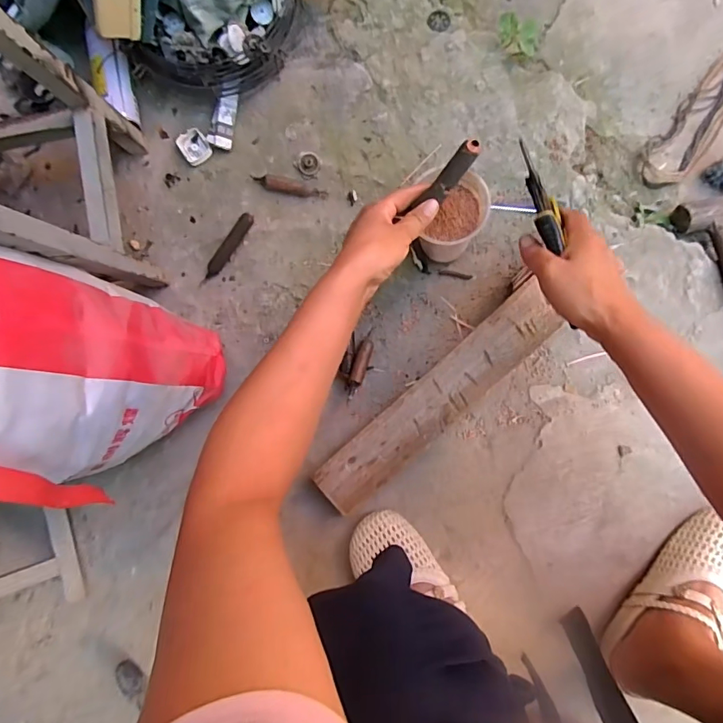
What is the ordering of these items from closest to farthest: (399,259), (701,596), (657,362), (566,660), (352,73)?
(657,362), (399,259), (701,596), (566,660), (352,73)

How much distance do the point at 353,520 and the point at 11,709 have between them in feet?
1.886

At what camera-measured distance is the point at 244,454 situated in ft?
1.073

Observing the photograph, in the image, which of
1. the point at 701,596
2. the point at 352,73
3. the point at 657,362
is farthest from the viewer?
the point at 352,73

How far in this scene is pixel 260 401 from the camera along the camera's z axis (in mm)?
342

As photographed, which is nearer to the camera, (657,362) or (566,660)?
(657,362)

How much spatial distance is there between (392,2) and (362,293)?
0.508 m

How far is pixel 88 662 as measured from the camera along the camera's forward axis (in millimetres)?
664

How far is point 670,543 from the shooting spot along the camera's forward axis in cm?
57.3

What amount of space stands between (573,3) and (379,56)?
0.291m

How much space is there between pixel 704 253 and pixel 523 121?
298 mm

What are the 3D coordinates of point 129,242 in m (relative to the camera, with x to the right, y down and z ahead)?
(-0.334, -0.171, 0.657)

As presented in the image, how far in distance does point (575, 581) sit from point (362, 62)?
755 mm

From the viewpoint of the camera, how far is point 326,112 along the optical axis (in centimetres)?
63.6

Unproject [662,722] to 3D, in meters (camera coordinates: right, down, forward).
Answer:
(0.381, 0.457, 0.577)

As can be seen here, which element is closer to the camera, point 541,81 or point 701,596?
point 701,596

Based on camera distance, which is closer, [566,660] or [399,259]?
[399,259]

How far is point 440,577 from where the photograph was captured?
57.6 centimetres

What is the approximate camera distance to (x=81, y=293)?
43.8cm

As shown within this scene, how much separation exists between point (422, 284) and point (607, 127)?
0.346 meters

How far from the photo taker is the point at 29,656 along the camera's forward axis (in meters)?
0.654

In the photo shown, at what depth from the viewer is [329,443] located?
633mm

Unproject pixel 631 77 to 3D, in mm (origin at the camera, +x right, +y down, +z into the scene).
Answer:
(382, -403, 646)
